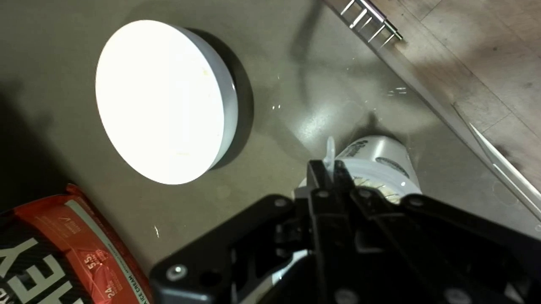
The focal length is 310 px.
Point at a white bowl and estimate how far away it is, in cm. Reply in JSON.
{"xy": [166, 94], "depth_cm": 31.3}
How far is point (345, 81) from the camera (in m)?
0.297
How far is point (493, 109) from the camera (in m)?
1.035
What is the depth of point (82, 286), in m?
0.425
